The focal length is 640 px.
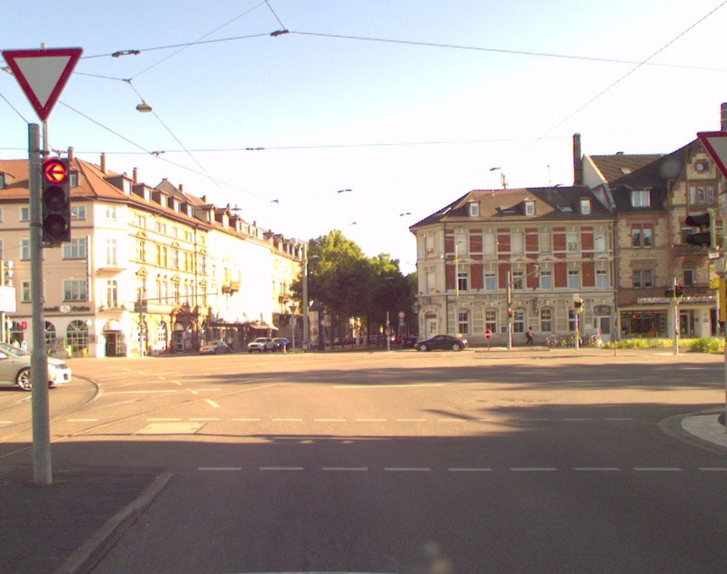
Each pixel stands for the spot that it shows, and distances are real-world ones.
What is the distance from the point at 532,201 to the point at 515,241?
3.83 metres

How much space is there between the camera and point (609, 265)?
60.6 metres

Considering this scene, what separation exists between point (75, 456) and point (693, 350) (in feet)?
105

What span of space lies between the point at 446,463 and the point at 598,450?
223 cm

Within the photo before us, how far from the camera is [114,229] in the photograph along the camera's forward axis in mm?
57054

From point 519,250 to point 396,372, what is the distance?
40642 mm

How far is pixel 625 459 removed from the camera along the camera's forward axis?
7692mm

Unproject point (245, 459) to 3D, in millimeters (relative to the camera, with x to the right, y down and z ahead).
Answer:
(-1409, 1996, 7291)

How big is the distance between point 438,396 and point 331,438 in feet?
19.5

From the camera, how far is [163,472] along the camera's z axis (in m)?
6.51

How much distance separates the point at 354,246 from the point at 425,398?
57873 mm

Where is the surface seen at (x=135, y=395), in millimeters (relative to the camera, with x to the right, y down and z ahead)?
(-5465, 2534, 14641)

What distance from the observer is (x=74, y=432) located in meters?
8.89

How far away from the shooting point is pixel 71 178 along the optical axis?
6133 millimetres

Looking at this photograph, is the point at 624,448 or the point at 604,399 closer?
the point at 624,448

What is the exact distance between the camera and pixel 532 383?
1738cm

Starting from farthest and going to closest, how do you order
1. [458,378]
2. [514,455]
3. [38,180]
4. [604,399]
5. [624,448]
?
[458,378]
[604,399]
[624,448]
[514,455]
[38,180]

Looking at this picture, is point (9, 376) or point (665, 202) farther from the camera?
point (665, 202)

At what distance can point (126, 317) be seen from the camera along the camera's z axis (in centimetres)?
5705

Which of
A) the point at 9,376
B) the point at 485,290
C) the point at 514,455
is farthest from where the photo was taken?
the point at 485,290

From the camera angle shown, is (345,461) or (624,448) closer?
(345,461)

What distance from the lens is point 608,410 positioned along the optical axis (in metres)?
12.2

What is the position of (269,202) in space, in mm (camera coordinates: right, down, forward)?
(-3001, -2578, 19892)
